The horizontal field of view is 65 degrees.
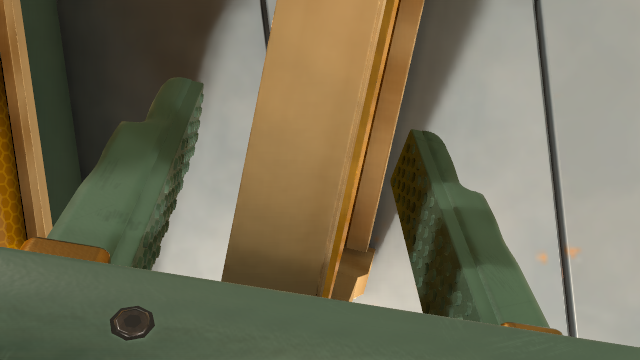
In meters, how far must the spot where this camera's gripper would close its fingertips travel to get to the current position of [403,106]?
0.128

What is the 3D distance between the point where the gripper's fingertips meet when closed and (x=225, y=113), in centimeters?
14.3

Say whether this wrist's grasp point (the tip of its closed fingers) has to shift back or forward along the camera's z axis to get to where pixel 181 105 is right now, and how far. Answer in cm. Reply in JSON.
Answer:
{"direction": "back", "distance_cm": 2.4}

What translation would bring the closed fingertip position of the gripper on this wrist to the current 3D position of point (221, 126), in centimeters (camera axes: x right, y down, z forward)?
(-5.0, -1.7, 13.3)

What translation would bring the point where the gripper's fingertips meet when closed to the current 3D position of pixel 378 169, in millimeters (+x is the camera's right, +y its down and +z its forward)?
(34, 8, 101)

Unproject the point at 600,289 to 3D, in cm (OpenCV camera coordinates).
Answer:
(14.2, 5.5, 25.7)

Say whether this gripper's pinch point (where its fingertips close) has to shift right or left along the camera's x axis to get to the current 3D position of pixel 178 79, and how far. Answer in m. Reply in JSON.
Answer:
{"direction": "left", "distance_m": 0.033}

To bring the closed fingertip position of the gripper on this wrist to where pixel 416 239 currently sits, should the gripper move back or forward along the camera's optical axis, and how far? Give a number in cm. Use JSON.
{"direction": "back", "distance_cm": 2.2}

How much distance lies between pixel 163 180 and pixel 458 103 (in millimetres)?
196

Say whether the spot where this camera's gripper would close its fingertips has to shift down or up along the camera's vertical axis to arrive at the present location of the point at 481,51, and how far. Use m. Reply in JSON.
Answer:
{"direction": "up", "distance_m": 0.052}

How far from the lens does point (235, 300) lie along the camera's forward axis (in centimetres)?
6.4

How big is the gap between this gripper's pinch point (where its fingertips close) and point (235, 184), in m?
0.142

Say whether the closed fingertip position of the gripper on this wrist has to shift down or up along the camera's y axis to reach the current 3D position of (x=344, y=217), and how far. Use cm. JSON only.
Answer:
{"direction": "down", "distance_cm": 2.3}

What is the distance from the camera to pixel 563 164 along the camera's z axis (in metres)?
0.256

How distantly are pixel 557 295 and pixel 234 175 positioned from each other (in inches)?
7.20

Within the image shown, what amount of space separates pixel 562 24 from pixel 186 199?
220 mm

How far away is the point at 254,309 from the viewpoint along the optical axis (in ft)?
0.208

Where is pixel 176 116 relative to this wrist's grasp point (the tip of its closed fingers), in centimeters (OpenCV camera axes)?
(-3.0, -0.2, -2.9)

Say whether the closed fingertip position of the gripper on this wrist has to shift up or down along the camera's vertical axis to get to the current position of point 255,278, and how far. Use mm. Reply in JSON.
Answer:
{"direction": "down", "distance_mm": 33}

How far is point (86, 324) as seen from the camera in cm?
5.6
